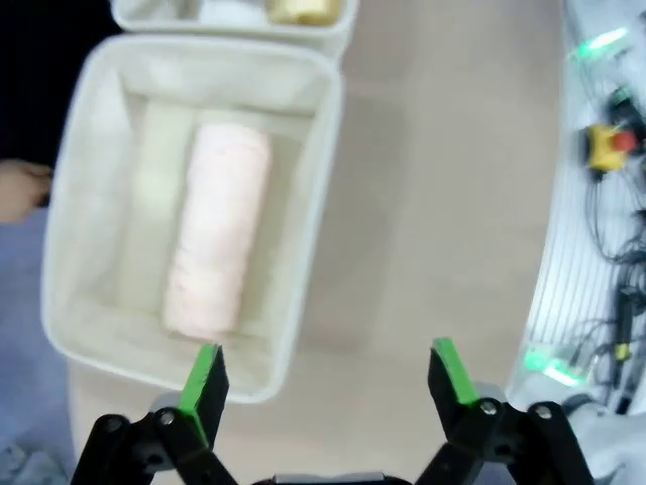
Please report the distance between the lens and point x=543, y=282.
Approximately 59.3 centimeters.
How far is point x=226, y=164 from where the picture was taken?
Approximately 32.1 centimeters.
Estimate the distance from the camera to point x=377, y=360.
Approximately 42.2 centimeters.
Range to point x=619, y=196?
Approximately 59.8 centimeters.
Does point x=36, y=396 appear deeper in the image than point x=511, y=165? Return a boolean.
True
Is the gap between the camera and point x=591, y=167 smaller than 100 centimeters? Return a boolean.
True
